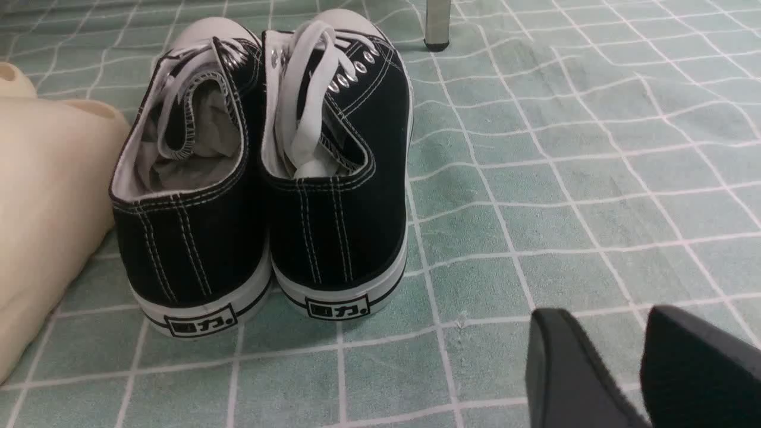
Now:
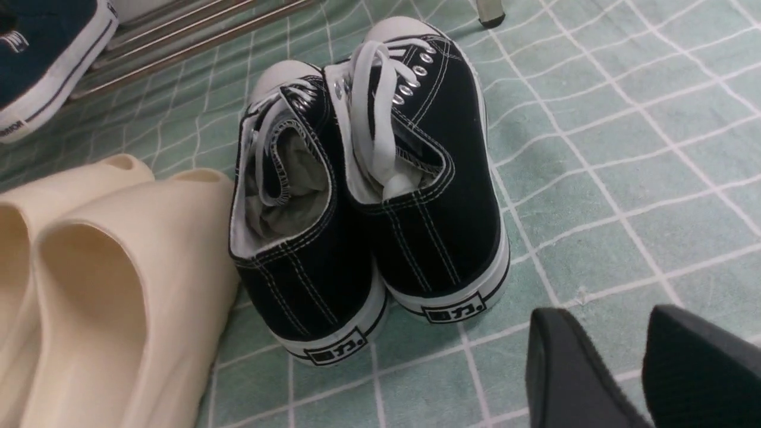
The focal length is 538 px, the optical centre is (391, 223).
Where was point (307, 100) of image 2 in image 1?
[236, 60]
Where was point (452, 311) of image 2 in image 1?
[335, 309]
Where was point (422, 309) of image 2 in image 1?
[305, 300]
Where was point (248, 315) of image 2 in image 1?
[108, 268]
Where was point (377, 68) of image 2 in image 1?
[319, 50]
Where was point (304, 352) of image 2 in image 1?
[164, 318]
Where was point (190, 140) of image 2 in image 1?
[90, 71]
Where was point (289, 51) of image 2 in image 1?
[225, 12]
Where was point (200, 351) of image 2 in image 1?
[43, 295]
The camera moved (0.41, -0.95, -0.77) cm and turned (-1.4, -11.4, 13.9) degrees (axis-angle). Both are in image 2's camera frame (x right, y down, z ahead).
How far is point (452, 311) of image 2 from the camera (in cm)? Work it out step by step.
Match in image 1: (335, 309)
Lens distortion: small
With the camera's turn undone = (335, 309) rotated by (1.4, 11.4, -13.9) degrees = (462, 294)
Disparity in y = 294 − 311 = -17 px
Pixels from centre = 294 − 223 = 71 px
Depth = (focal length × move down − pixels from centre × move ahead) ÷ disparity = (538 × (-0.95) − 71 × (-0.77)) ÷ (-17) = (-511.1 − (-54.67)) ÷ (-17) = -456.43 ÷ (-17) = 26.8 cm
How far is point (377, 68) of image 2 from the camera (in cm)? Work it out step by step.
Match in image 1: (319, 50)
Lens distortion: small
With the camera's turn undone = (319, 50) rotated by (1.4, 11.4, -13.9) degrees = (385, 47)
Disparity in y = 47 − 68 = -21 px
Pixels from centre = 47 − 223 = -176 px
Depth = (focal length × move down − pixels from centre × move ahead) ÷ disparity = (538 × (-0.95) − (-176) × (-0.77)) ÷ (-21) = (-511.1 − 135.52) ÷ (-21) = -646.62 ÷ (-21) = 30.8 cm
